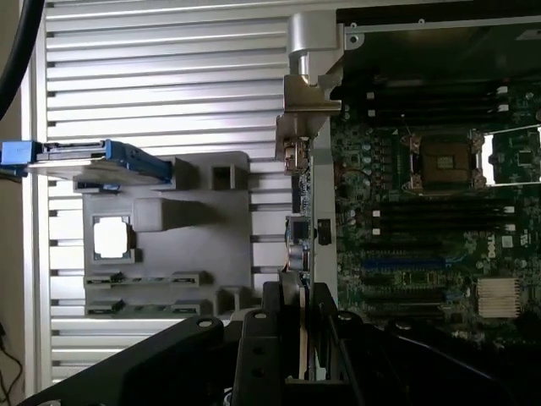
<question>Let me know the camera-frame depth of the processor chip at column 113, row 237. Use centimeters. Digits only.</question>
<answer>41.0</answer>
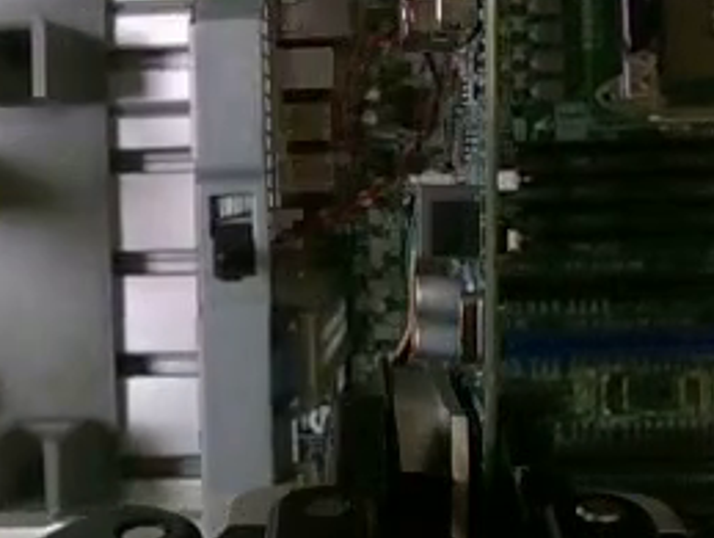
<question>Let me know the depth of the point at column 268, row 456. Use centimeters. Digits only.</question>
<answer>25.0</answer>
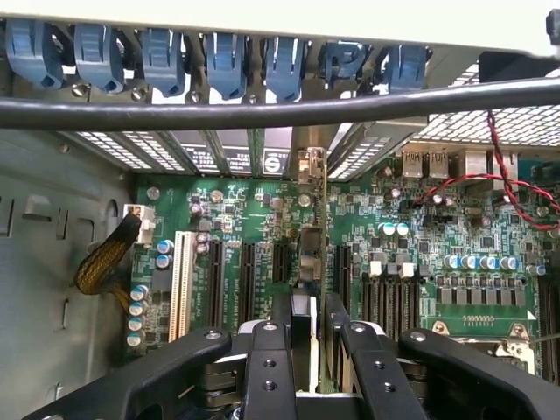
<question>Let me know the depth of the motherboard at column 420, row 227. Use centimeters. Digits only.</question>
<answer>23.5</answer>
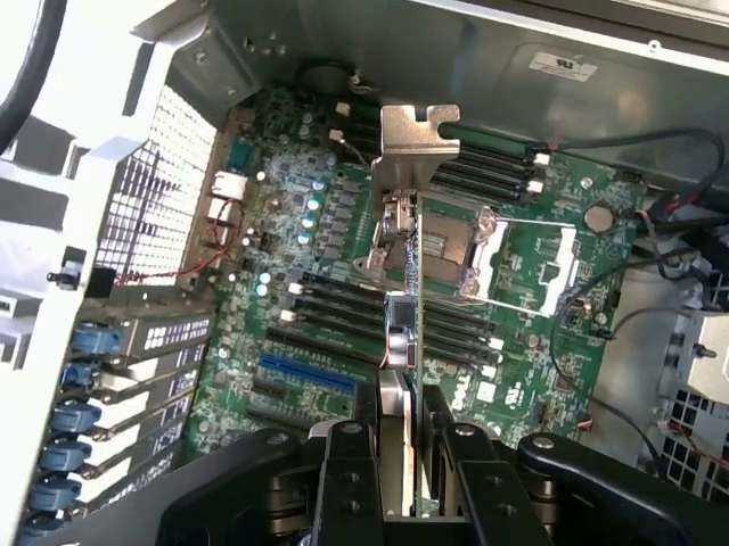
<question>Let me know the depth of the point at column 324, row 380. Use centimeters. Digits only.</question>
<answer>33.0</answer>
